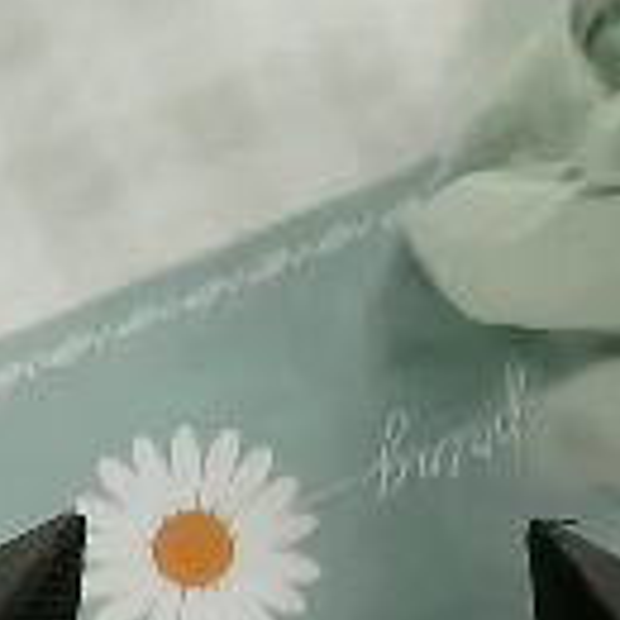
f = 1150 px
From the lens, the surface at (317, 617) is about 54.3 cm away.
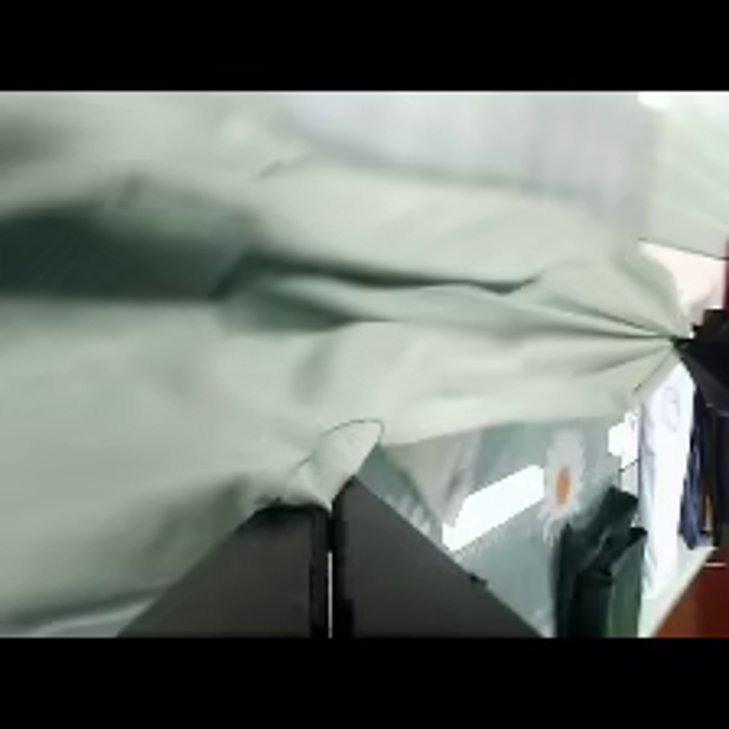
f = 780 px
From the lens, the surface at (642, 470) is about 96.8 cm away.
